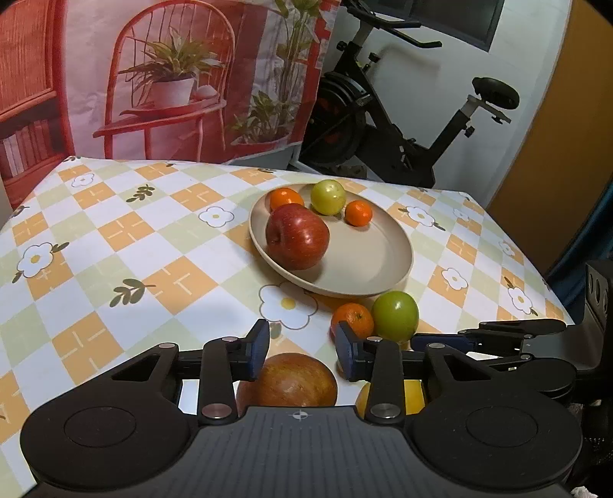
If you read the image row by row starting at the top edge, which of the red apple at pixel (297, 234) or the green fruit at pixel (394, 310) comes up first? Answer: the red apple
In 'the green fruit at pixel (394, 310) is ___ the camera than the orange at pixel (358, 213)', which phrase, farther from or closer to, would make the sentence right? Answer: closer to
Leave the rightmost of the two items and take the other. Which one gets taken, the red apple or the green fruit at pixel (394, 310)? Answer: the red apple
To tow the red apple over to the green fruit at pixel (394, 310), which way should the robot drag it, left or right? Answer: right
